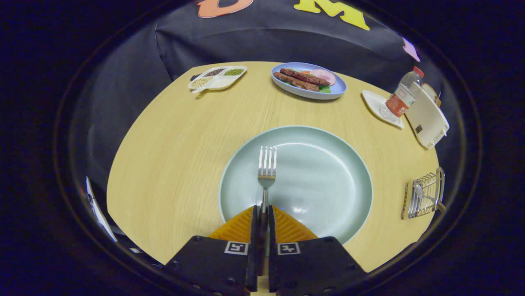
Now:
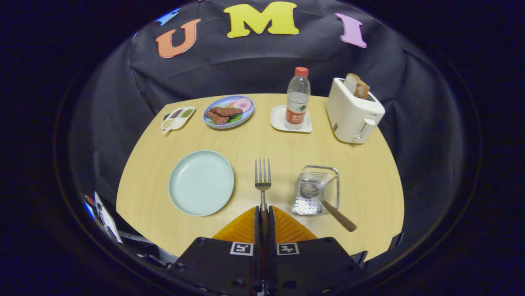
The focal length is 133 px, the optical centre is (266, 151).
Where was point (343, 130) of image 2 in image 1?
[426, 134]
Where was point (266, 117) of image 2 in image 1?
[358, 99]
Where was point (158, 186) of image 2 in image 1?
[178, 192]
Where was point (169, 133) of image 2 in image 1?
[203, 95]
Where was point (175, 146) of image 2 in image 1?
[219, 115]
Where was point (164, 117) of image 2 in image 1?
[192, 78]
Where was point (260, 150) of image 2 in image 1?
[371, 140]
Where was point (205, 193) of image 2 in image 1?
[313, 213]
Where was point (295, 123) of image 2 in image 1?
[398, 115]
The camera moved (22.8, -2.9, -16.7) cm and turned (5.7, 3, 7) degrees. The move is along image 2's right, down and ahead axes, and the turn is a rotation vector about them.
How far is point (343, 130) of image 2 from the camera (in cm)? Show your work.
Same point in image 1: (426, 134)
Lens distortion: too large to triangulate
Estimated depth ≈ 34.9 cm
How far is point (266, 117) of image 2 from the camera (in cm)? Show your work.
Same point in image 1: (358, 99)
Lens distortion: too large to triangulate
Estimated depth ≈ 48.8 cm
